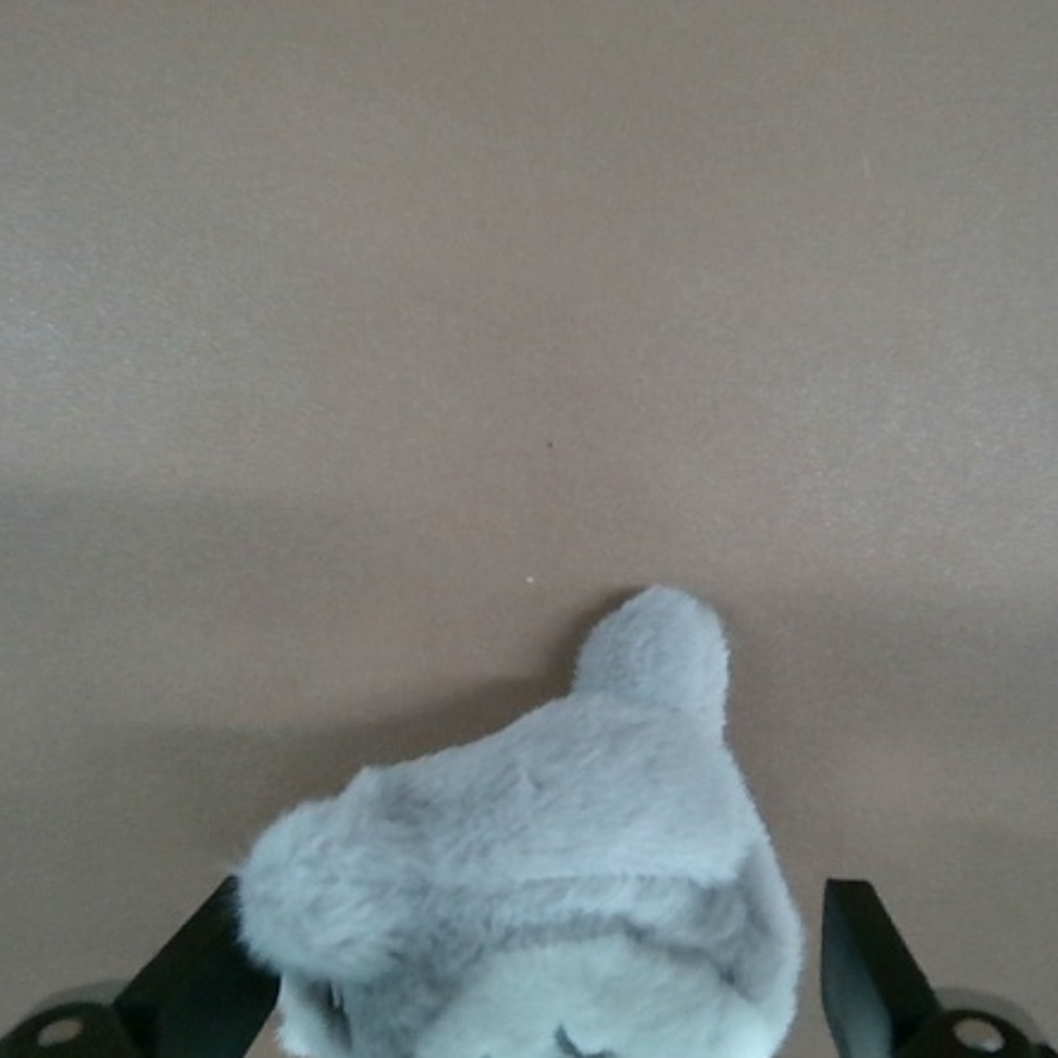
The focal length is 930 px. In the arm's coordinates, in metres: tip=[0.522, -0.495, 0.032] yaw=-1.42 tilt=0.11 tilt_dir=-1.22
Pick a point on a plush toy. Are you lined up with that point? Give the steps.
Plush toy: pixel (530, 935)
Going straight down, the gripper lands at: (549, 931)
Gap right in the image ≈ -0.004 m
Gap up in the image ≈ 0.015 m
Image right, in the arm's axes = (cos(yaw), sin(yaw)) = (cos(-1.42), sin(-1.42)) = (0.150, -0.989)
Image up, in the arm's axes = (-sin(yaw), cos(yaw)) = (0.989, 0.150)
Move = gap right × image right + gap up × image up = -0.004 × (0.150, -0.989) + 0.015 × (0.989, 0.150) = (0.014, 0.006) m
Goal = tip + move = (0.522, -0.495) + (0.014, 0.006) = (0.536, -0.489) m
Distance to move = √(0.014² + 0.006²) = 0.015 m
Lined up (within 0.02 m)? 0.015 < 0.02, so yes
